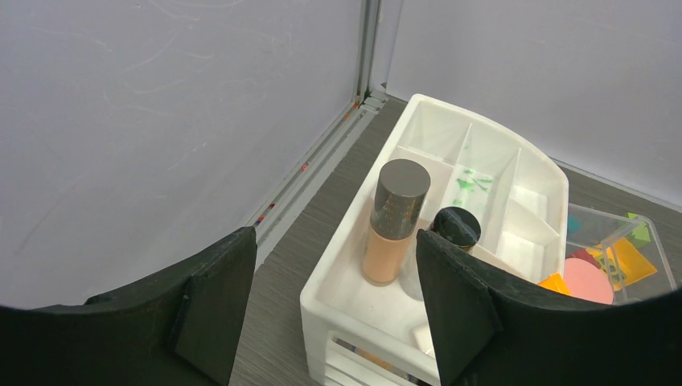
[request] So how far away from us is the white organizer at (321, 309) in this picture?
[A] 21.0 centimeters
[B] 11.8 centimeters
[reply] [A]
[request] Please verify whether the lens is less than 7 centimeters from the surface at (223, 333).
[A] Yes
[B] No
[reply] [B]
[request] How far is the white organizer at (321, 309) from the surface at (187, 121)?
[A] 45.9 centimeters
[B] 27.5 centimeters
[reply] [B]
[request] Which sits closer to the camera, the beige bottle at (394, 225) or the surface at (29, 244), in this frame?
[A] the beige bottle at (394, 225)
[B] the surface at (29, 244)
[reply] [A]
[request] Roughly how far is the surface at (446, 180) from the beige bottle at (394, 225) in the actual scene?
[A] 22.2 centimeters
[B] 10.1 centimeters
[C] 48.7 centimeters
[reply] [B]
